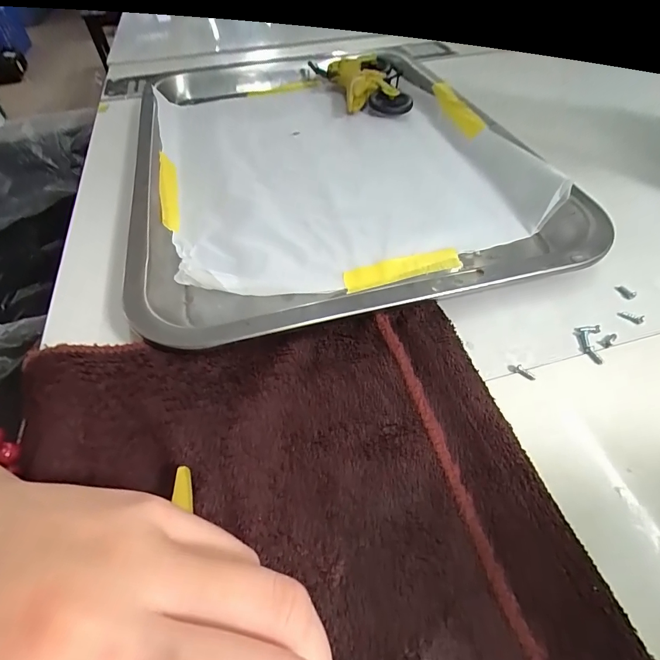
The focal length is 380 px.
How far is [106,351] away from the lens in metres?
0.168

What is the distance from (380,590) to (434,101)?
0.375 m

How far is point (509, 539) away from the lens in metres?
0.129

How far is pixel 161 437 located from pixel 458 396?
12.1 centimetres

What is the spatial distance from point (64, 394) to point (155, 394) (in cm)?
3.3

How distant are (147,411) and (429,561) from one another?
120mm

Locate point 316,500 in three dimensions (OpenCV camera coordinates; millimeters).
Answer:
(-5, 62, 139)

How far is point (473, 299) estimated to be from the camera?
0.207 m

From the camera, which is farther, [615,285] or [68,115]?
[68,115]

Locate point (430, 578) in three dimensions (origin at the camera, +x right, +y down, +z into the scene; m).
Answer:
(0.032, 0.079, 0.121)

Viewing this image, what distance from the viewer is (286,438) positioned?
0.152 m

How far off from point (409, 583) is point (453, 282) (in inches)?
4.94

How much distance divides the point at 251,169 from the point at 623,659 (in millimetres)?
313

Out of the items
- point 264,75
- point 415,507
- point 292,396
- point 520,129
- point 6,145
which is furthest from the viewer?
point 6,145

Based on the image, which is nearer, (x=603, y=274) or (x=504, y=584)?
(x=504, y=584)

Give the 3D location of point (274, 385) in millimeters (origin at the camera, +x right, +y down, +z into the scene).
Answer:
(-24, 24, 162)

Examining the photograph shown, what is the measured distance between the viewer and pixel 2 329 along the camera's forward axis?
347 mm

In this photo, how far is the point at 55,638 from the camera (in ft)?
0.224

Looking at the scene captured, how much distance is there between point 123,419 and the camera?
0.157 m

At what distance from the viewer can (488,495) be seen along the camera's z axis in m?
0.138

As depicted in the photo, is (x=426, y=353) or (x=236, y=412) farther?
(x=426, y=353)

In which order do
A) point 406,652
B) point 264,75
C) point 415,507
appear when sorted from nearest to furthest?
point 406,652 < point 415,507 < point 264,75

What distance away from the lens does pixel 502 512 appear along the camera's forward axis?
13.4cm
